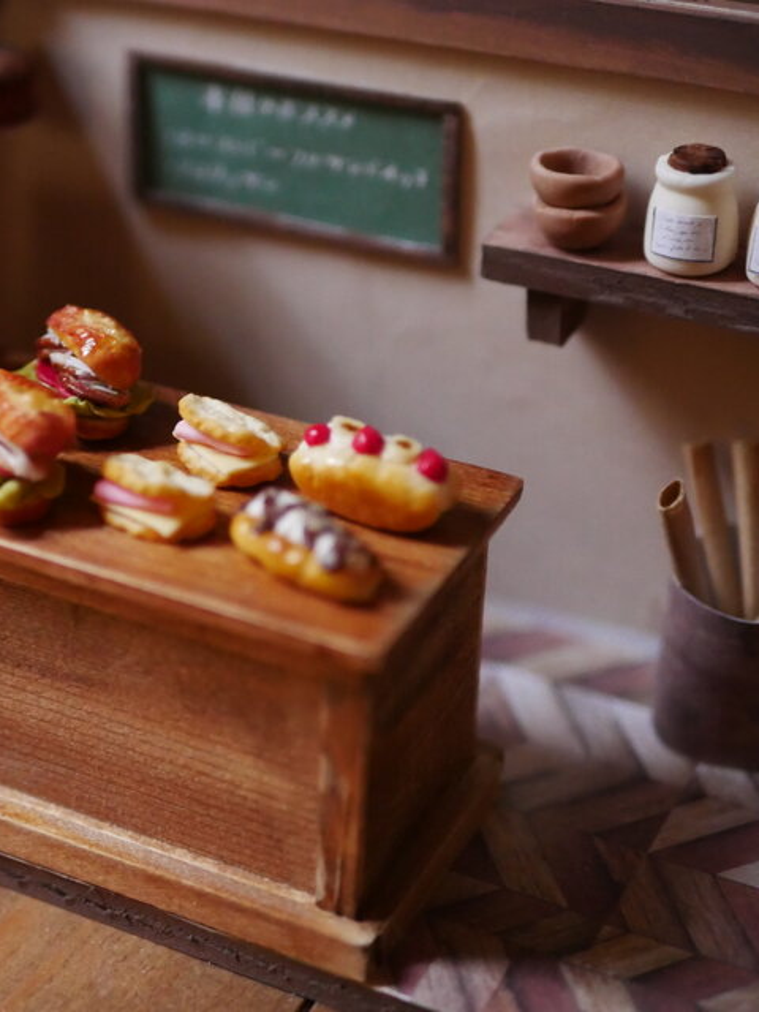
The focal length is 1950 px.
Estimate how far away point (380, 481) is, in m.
0.30
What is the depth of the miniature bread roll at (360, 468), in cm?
30.7
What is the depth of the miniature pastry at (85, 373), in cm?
33.3
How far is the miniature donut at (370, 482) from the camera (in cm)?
30.7
